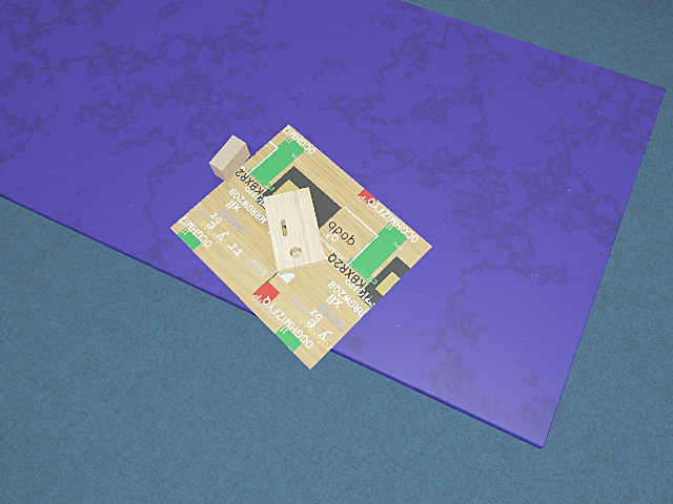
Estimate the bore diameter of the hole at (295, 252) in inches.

about 0.8 in

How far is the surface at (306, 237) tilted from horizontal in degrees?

about 0°

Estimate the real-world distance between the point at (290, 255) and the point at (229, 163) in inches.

about 8.0 in

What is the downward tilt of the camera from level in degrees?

about 69°

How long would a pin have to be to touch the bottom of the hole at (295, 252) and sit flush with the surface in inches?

about 0.8 in

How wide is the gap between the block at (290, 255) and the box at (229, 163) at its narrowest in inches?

about 3.3 in

